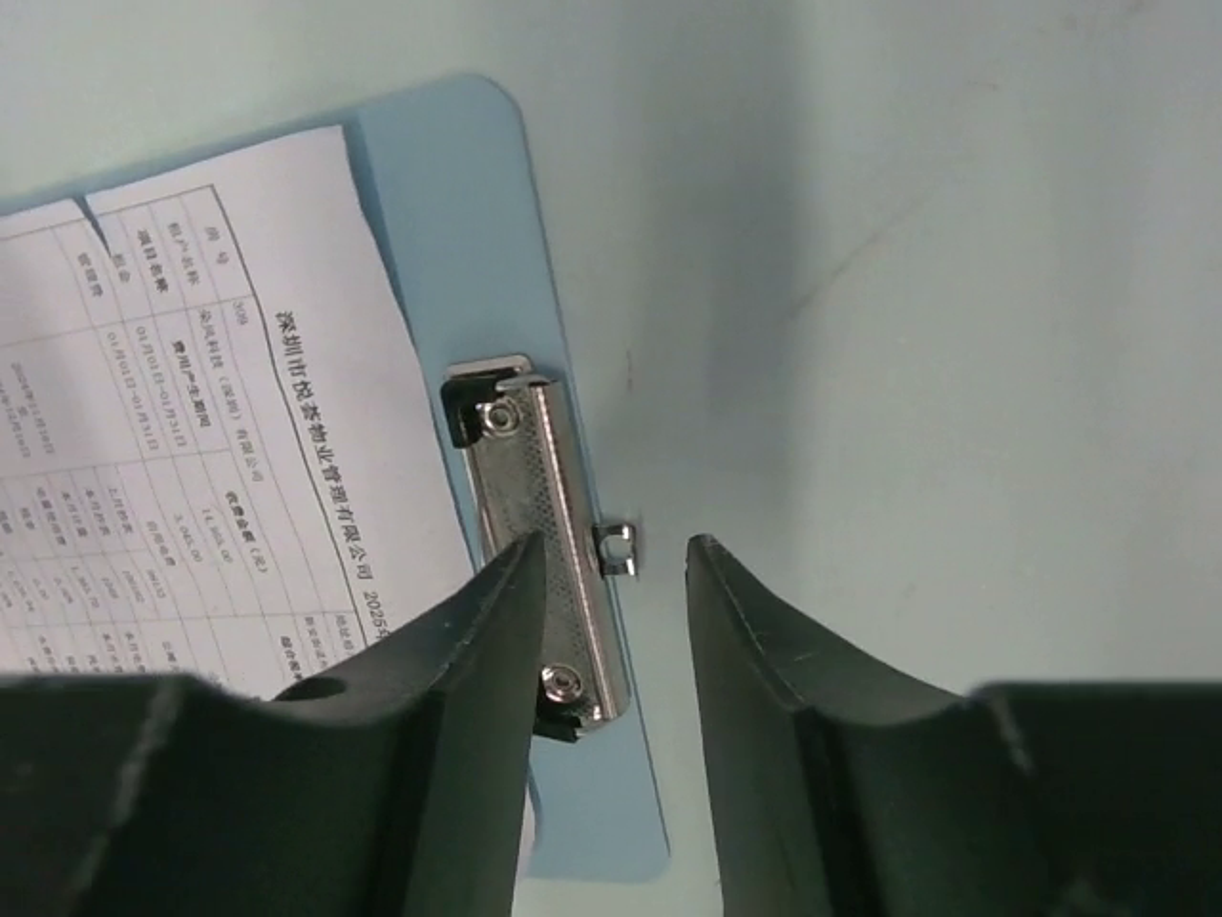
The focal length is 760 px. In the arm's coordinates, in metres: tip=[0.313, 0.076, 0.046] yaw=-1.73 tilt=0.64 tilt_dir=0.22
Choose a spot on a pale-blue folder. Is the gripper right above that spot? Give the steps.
Pale-blue folder: at (459, 211)
Where the gripper would land: (649, 479)
Offset right in the image ≈ -0.045 m
Offset up in the image ≈ 0.063 m
Image right, in the arm's axes = (cos(yaw), sin(yaw)) = (cos(-1.73), sin(-1.73)) = (-0.159, -0.987)
Image up, in the arm's axes = (-sin(yaw), cos(yaw)) = (0.987, -0.159)
Move = offset right × image right + offset up × image up = -0.045 × (-0.159, -0.987) + 0.063 × (0.987, -0.159) = (0.069, 0.034) m
Target = tip + move = (0.313, 0.076) + (0.069, 0.034) = (0.382, 0.110) m
Distance to move = √(0.069² + 0.034²) = 0.077 m
Lined up (within 0.02 m)? 0.077 ≥ 0.02, so no
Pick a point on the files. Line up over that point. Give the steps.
Files: at (172, 383)
Where the gripper would land: (649, 479)
Offset right in the image ≈ -0.137 m
Offset up in the image ≈ 0.016 m
Image right, in the arm's axes = (cos(yaw), sin(yaw)) = (cos(-1.73), sin(-1.73)) = (-0.159, -0.987)
Image up, in the arm's axes = (-sin(yaw), cos(yaw)) = (0.987, -0.159)
Move = offset right × image right + offset up × image up = -0.137 × (-0.159, -0.987) + 0.016 × (0.987, -0.159) = (0.038, 0.133) m
Target = tip + move = (0.313, 0.076) + (0.038, 0.133) = (0.351, 0.209) m
Distance to move = √(0.038² + 0.133²) = 0.138 m
Lined up to begin with (within 0.02 m)? 0.138 ≥ 0.02, so no
